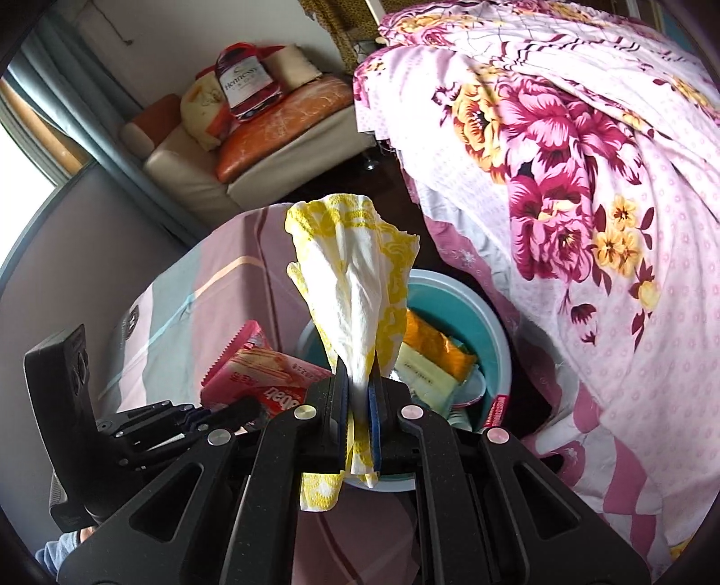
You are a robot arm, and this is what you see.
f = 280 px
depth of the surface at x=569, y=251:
172 mm.
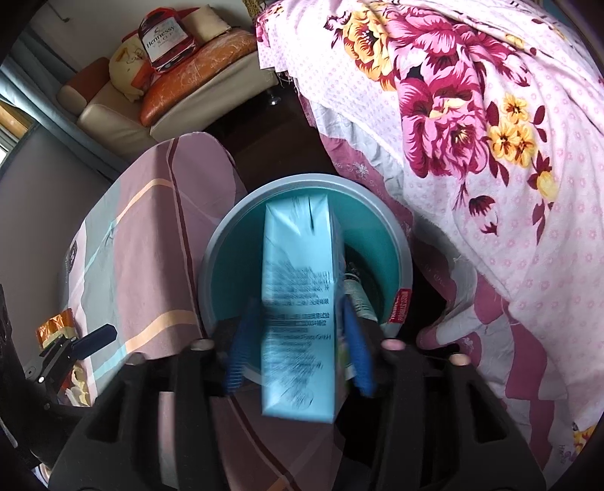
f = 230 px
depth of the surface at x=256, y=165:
976 mm.
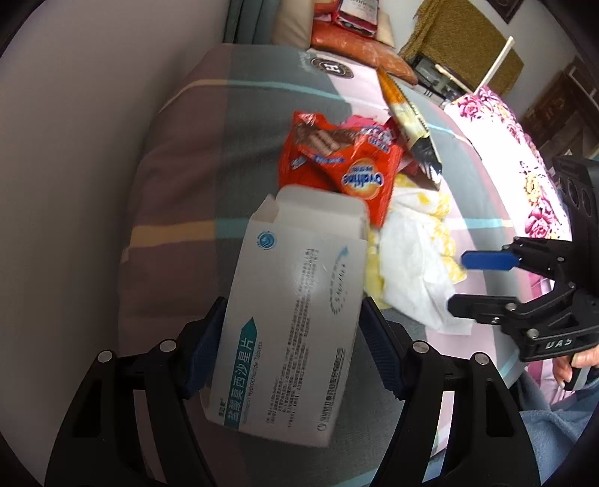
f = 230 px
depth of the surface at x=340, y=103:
265 mm.
